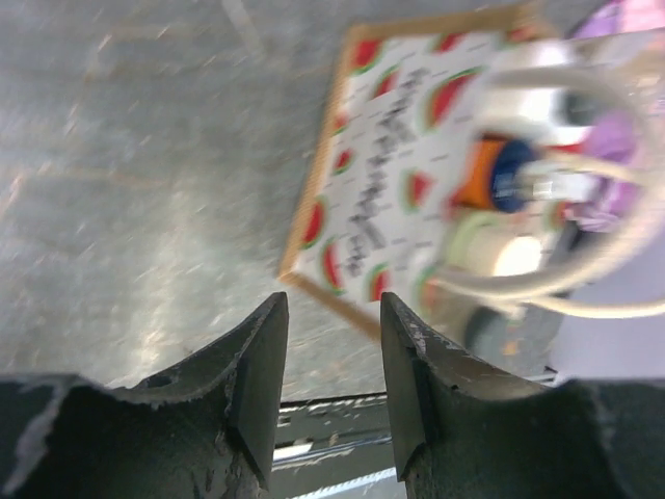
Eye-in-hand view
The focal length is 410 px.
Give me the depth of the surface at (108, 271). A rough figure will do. about 28 centimetres
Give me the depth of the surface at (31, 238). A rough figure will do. about 25 centimetres
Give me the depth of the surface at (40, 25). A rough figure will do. about 22 centimetres
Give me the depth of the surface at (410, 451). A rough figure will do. about 9 centimetres
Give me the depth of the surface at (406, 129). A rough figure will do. about 27 centimetres
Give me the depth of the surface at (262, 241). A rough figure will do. about 34 centimetres
